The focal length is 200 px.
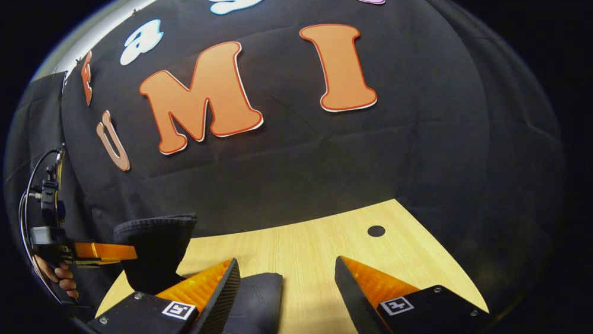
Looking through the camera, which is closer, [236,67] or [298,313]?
[298,313]

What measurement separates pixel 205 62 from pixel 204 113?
0.572 feet

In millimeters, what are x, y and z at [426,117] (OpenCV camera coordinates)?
(437, -195, 509)

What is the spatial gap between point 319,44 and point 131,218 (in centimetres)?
114.6

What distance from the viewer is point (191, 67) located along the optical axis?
0.412 meters

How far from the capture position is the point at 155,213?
2.125ft

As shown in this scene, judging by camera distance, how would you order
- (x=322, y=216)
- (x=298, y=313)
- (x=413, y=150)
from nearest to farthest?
(x=298, y=313), (x=413, y=150), (x=322, y=216)

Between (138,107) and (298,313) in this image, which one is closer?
(298,313)

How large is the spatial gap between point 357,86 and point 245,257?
0.647 metres

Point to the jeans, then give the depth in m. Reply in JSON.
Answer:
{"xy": [256, 307], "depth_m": 0.290}

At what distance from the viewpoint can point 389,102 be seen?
0.495m

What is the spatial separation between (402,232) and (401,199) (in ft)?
0.683

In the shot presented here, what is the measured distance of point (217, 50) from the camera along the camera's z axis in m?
0.399

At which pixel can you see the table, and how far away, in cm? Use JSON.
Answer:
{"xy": [315, 248], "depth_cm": 48.7}

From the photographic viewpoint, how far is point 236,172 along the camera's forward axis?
565 millimetres

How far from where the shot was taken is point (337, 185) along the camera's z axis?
1.992 feet

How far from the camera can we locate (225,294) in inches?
3.61

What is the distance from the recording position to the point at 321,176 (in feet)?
1.931

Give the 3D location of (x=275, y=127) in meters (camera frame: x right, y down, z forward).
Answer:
(-0.057, -0.125, 0.513)
